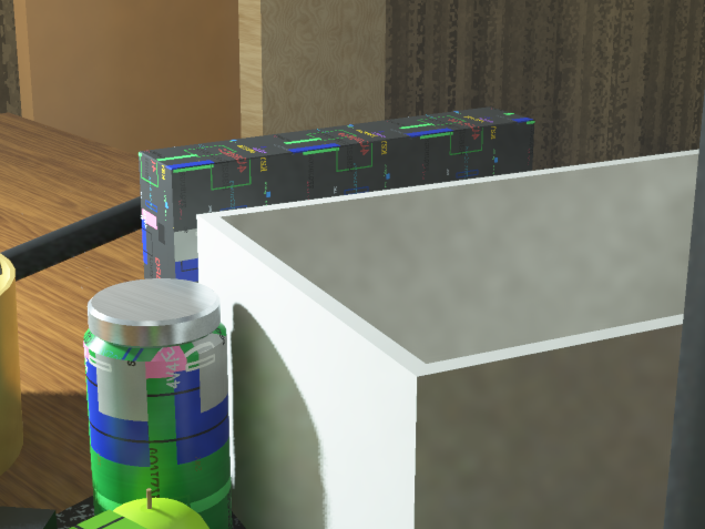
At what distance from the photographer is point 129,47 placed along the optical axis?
2001 mm

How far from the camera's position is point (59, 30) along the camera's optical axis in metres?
1.916

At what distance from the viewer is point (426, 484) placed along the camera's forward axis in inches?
22.00

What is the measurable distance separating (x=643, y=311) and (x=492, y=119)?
172mm

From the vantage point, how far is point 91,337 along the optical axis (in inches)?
27.28

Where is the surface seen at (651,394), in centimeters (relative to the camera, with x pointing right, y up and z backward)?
(13.6, -5.9, -60.3)

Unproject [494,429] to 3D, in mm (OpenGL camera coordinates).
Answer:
(61, -71, -567)

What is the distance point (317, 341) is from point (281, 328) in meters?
0.045

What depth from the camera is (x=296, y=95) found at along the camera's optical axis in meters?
1.949

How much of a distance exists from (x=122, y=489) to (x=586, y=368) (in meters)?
0.263

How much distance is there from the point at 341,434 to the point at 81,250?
0.345m

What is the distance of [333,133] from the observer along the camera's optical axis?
2.958 ft

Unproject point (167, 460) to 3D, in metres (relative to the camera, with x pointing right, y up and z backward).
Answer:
(-0.096, -0.102, -0.691)

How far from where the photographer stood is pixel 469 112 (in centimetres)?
96.8

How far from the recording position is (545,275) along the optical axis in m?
0.876

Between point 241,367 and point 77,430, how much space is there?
0.203m

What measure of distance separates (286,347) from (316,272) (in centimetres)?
13.7

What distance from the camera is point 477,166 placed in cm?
93.1
